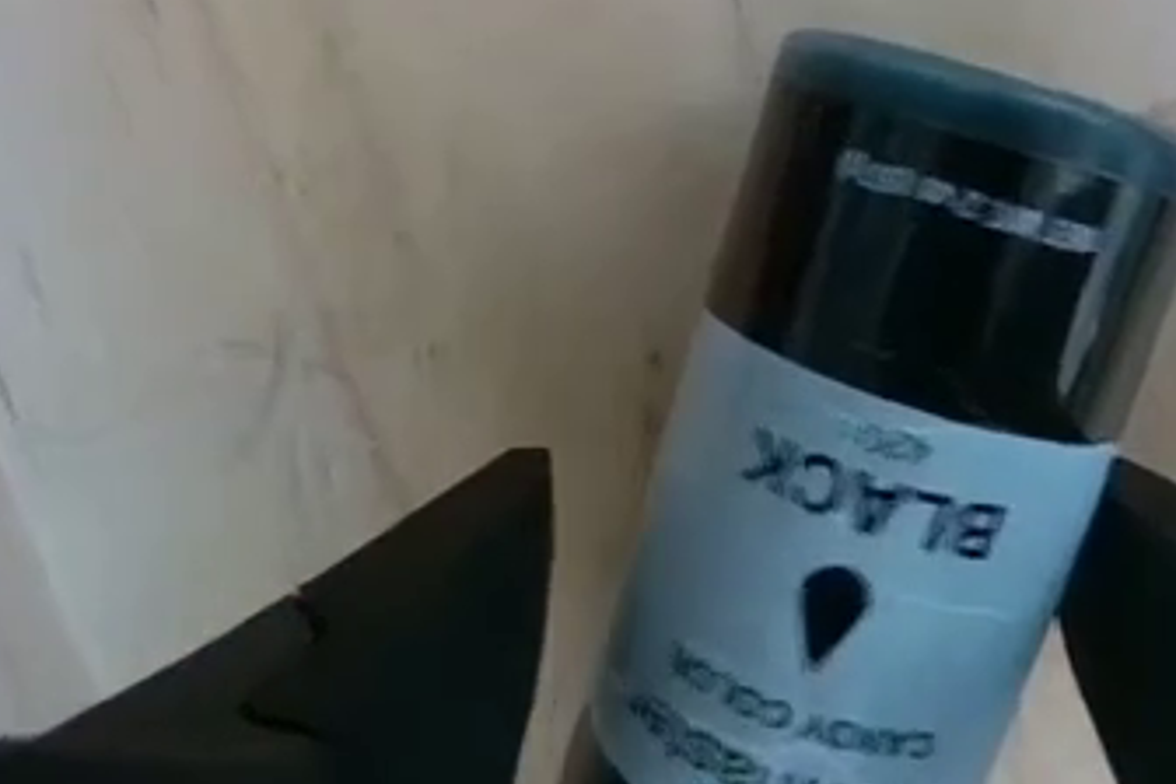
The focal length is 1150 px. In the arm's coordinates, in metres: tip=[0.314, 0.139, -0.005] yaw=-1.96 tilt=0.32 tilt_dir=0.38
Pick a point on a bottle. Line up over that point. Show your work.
Bottle: pixel (869, 516)
Going straight down, the gripper lands at: (827, 505)
Gap right in the image ≈ 0.006 m
Gap up in the image ≈ 0.008 m
Image right, in the arm's axes = (cos(yaw), sin(yaw)) = (cos(-1.96), sin(-1.96)) = (-0.379, -0.925)
Image up, in the arm's axes = (-sin(yaw), cos(yaw)) = (0.925, -0.379)
Move = gap right × image right + gap up × image up = 0.006 × (-0.379, -0.925) + 0.008 × (0.925, -0.379) = (0.005, -0.009) m
Target = tip + move = (0.314, 0.139) + (0.005, -0.009) = (0.319, 0.130) m
Length of the move = √(0.005² + (-0.009)²) = 0.010 m
Lined up before the move (within 0.02 m)? 0.010 < 0.02, so yes
